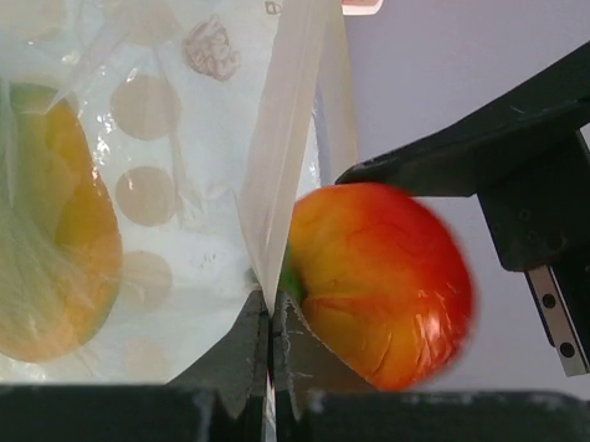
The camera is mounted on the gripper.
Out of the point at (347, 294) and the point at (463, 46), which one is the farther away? the point at (463, 46)
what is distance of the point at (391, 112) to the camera 70.9 centimeters
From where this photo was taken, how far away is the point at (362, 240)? 15.7 centimeters
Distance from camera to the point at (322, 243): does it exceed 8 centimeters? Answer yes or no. yes
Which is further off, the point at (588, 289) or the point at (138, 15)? the point at (138, 15)
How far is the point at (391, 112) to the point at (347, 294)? 59.5 centimeters
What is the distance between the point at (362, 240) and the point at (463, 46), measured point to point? 56.4 centimeters
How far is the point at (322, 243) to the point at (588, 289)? 12.0 centimeters
